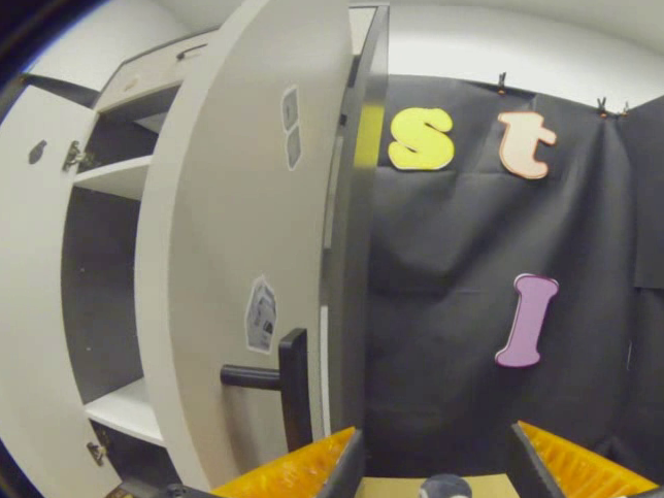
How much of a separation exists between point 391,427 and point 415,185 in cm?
81.4

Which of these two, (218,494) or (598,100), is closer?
(218,494)

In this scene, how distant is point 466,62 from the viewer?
3.076 feet

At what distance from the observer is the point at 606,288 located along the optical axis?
713mm

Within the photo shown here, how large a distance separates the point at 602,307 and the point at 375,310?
0.686 m

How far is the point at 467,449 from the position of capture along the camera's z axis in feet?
2.521

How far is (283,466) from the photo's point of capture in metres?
0.100

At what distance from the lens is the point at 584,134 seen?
79.4 cm

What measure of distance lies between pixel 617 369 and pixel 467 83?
3.875ft

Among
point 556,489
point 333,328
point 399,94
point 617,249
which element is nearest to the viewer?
point 556,489

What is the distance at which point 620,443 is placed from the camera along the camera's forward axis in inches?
22.21

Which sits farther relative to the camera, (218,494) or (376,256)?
(376,256)

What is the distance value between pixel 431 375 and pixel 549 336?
372mm

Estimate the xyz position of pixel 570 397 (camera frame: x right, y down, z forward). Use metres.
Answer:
(0.700, 0.497, 0.701)

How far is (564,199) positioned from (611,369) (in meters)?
0.630

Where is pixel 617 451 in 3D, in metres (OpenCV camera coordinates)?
(0.890, 0.733, 0.564)

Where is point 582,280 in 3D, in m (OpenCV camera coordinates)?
(0.709, 0.081, 0.746)

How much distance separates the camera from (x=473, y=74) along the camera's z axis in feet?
3.031

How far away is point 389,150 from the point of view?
937 mm

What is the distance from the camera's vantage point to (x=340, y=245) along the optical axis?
1.118 feet

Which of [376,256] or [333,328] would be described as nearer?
[333,328]

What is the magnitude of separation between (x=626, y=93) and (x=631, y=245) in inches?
29.76

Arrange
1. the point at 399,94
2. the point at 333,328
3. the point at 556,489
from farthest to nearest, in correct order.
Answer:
1. the point at 399,94
2. the point at 333,328
3. the point at 556,489
